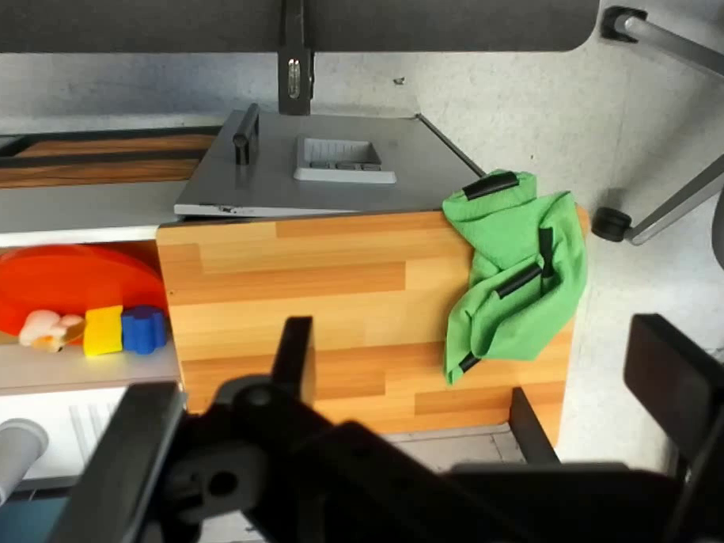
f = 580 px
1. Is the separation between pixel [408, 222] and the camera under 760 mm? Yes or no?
Yes.
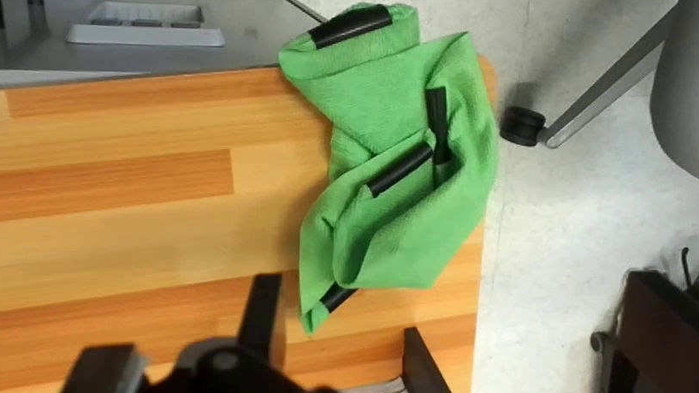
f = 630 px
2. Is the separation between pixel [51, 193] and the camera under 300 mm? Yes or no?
No.
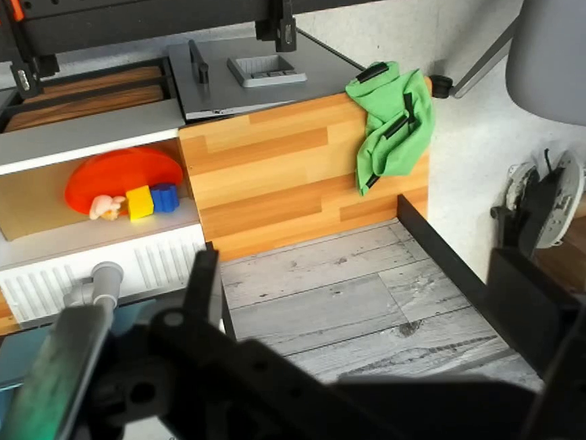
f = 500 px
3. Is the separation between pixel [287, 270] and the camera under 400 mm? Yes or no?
No.
